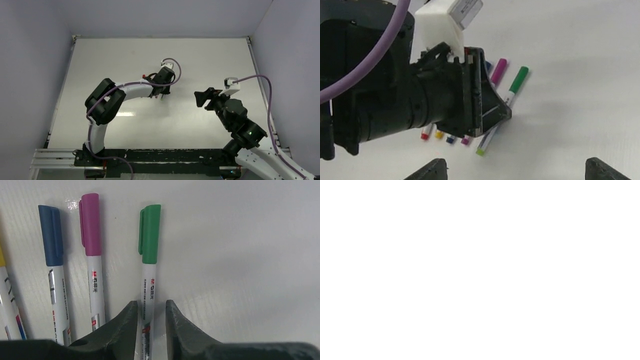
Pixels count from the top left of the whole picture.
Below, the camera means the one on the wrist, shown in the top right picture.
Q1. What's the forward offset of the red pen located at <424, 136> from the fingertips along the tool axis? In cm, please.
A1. 21.3 centimetres

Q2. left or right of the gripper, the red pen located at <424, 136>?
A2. left

